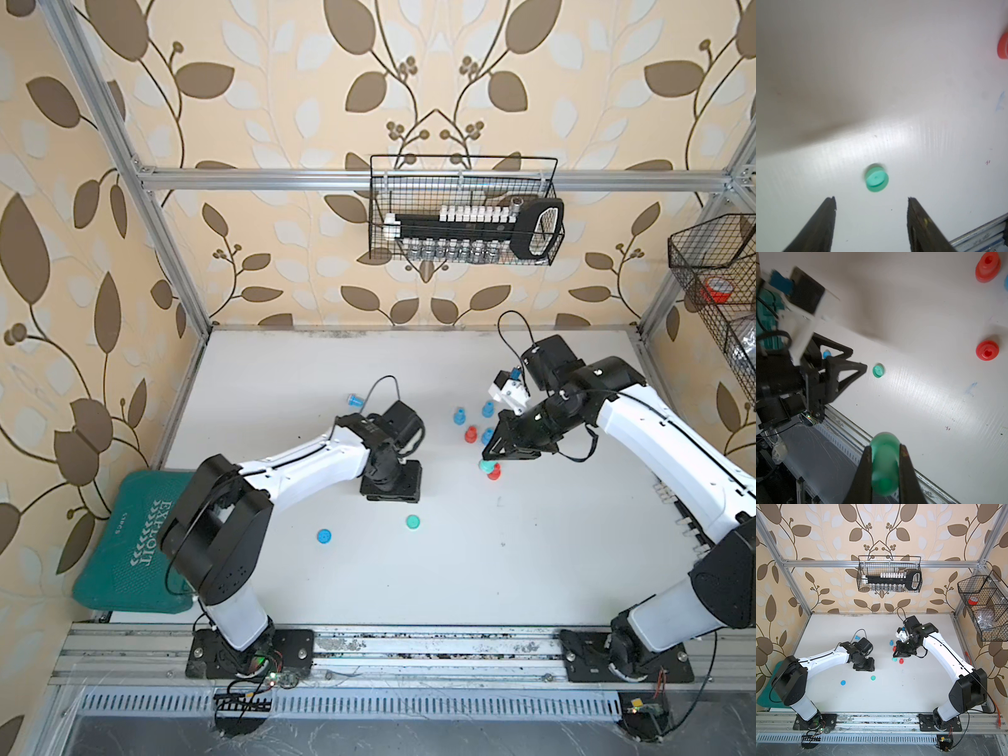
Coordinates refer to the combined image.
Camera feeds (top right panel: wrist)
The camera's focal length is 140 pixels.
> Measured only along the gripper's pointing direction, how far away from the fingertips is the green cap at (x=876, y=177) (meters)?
0.052 meters
